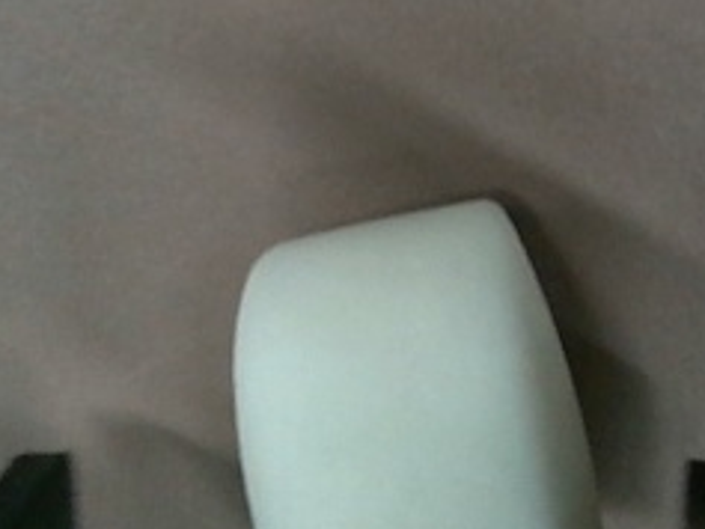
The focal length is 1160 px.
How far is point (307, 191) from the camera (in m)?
0.148
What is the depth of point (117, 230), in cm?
15.0
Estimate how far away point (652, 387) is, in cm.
15.4
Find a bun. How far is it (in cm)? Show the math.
Position in the image: (423, 506)
Edges: (247, 504), (585, 437)
Size in pixels = √((585 - 247)² + (504 - 437)²) = 345 px
Actual size ≈ 3.8 cm
Distance = focal length · actual size / size in pixels = 1160 · 3.8 / 345 = 12.8 cm
